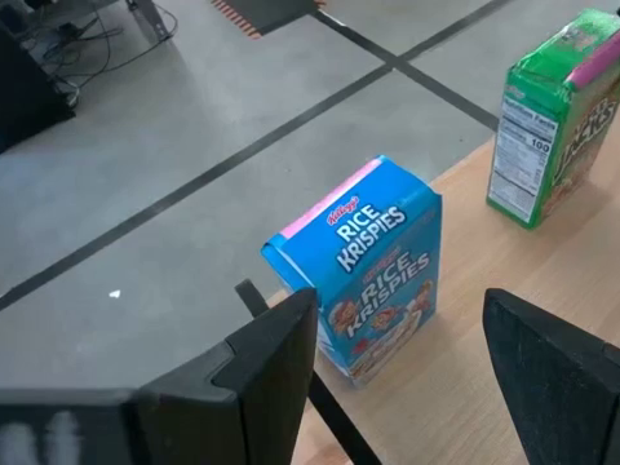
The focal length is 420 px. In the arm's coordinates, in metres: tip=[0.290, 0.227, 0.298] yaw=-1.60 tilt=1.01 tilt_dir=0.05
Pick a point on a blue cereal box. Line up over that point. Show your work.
Blue cereal box: at (358, 249)
Spot straight below the gripper: (426, 441)
Offset right in the picture ≈ -0.019 m
Offset up in the picture ≈ 0.044 m
Picture right, in the arm's axes = (cos(yaw), sin(yaw)) = (cos(-1.60), sin(-1.60)) = (-0.029, -1.000)
Picture up, in the arm's axes = (-sin(yaw), cos(yaw)) = (1.000, -0.029)
Move = offset right × picture right + offset up × picture up = -0.019 × (-0.029, -1.000) + 0.044 × (1.000, -0.029) = (0.045, 0.018) m
New position = tip + move = (0.290, 0.227) + (0.045, 0.018) = (0.335, 0.245) m
Distance to move = √(0.045² + 0.018²) = 0.048 m
Lined up to begin with (within 0.02 m)? 0.048 ≥ 0.02, so no
